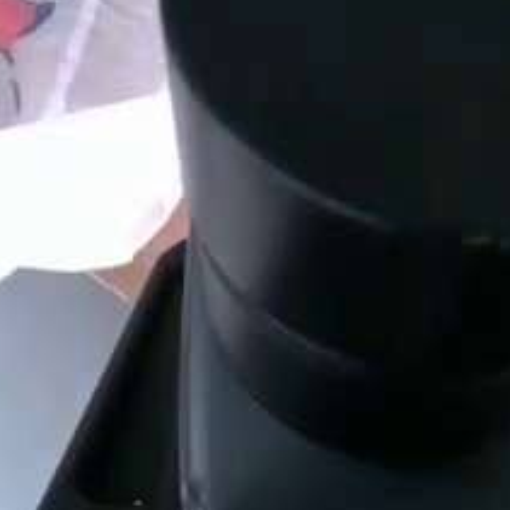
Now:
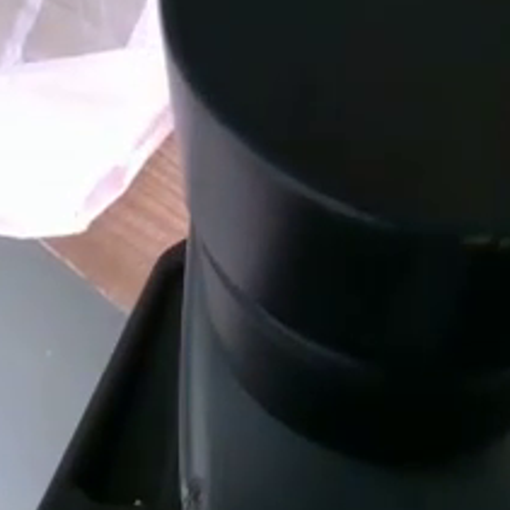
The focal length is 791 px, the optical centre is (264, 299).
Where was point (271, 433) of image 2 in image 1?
on the gripper
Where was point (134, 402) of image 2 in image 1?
on the gripper
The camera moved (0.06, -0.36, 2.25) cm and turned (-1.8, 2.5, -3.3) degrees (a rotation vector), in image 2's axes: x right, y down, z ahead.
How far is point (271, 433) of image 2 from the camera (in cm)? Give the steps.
Match in image 1: it moves with the camera, so can't triangulate
Depth by eye ≈ 7.1 cm
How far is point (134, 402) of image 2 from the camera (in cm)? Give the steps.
Match in image 1: it moves with the camera, so can't triangulate
Depth by eye ≈ 9.5 cm
